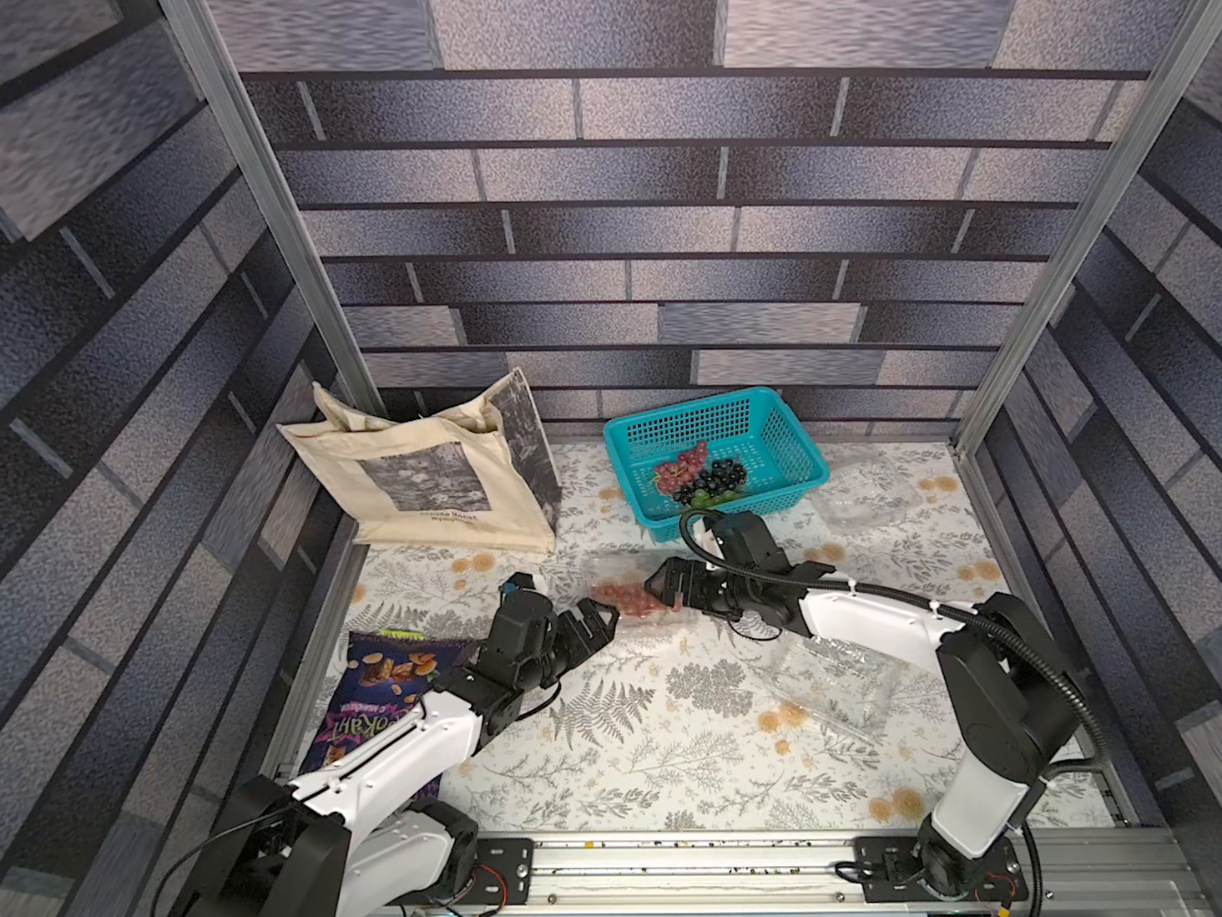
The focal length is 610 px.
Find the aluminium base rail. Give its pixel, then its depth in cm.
(749, 909), 74.8 cm
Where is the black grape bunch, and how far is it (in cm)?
(722, 474), 113.3 cm
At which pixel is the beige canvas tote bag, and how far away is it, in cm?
(483, 473), 94.9 cm
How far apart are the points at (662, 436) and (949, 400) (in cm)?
58.3
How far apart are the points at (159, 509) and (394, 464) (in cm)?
29.4
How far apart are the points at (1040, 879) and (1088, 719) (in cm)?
46.7
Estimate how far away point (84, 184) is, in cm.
58.8
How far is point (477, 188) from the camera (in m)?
0.89
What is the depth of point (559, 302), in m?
1.04
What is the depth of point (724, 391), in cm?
118.0
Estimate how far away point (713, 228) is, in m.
0.95
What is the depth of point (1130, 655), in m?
0.84
